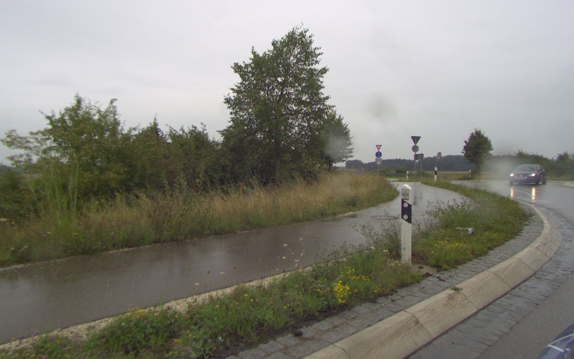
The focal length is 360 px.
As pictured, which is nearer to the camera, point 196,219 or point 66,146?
point 196,219

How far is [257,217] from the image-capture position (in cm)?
762

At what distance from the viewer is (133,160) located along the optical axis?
10.6 meters

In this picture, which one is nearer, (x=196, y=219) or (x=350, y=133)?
(x=196, y=219)

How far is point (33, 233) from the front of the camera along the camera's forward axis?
5.04 metres

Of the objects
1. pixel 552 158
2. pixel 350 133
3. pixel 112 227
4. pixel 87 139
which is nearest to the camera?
pixel 112 227

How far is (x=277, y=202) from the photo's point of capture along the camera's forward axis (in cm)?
918

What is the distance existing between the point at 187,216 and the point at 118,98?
6.21 metres

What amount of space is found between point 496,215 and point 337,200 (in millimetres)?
3880

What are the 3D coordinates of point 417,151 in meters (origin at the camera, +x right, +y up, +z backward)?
(11.31, 2.37, -31.84)

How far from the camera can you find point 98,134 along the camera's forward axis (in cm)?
995

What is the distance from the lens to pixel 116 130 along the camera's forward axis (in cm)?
1102

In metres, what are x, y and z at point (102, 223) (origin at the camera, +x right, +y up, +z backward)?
(-3.35, -0.77, -6.44)

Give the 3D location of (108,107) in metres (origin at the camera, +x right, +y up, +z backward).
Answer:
(-5.73, 2.20, -11.20)

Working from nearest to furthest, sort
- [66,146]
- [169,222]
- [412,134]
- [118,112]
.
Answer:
[169,222] < [66,146] < [118,112] < [412,134]

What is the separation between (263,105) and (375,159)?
1018 inches

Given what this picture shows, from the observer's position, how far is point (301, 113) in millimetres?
13890

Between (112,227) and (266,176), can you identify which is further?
(266,176)

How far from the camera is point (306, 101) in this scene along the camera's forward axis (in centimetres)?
1355

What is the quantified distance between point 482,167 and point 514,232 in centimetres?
4398

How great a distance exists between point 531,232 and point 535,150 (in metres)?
51.4

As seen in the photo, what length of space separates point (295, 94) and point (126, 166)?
6268 mm

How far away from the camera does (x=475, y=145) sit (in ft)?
148
